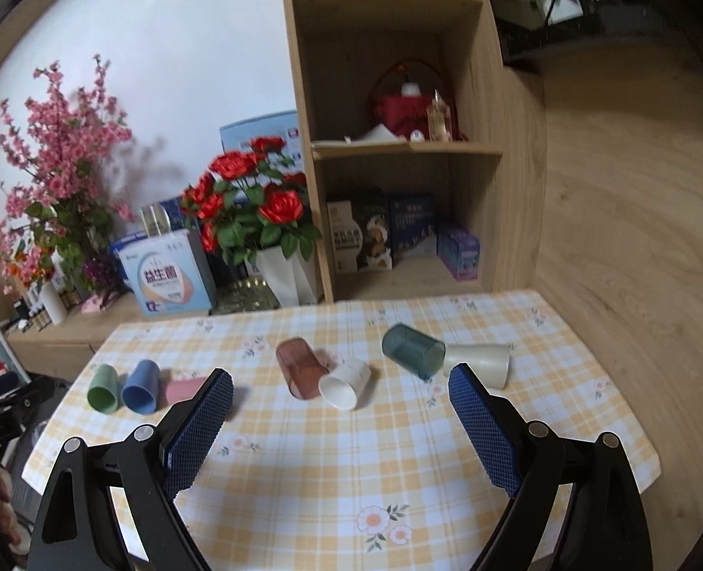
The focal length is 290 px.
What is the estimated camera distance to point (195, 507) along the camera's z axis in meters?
0.260

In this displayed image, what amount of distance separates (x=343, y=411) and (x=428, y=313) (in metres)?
0.306

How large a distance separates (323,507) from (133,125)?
1.249 meters

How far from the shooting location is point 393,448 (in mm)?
348

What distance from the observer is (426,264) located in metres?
0.887

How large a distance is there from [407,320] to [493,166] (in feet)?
1.349

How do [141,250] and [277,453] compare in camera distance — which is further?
[141,250]

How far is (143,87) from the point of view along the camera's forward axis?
660 mm

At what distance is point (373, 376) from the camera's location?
47.7 cm

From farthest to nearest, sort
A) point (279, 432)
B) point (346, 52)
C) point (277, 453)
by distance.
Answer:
point (346, 52) → point (279, 432) → point (277, 453)

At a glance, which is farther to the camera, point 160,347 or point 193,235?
point 193,235

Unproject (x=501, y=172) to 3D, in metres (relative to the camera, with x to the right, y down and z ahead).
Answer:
(0.334, -0.251, 0.547)

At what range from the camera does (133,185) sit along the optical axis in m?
0.838

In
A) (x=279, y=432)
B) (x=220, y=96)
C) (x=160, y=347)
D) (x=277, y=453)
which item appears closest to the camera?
(x=277, y=453)

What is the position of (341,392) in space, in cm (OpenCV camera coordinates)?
(-1.5, 16.4, 42.5)

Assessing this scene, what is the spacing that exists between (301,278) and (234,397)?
1.040 feet

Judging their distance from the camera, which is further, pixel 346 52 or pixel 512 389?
pixel 346 52

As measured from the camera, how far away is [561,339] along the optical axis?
0.484 m

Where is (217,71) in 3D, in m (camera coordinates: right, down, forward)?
(-0.422, -0.705, 0.677)

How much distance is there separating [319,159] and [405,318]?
1.256ft

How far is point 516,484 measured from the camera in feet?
0.175

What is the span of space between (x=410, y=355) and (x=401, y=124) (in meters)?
0.567

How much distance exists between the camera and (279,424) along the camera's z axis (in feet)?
1.301
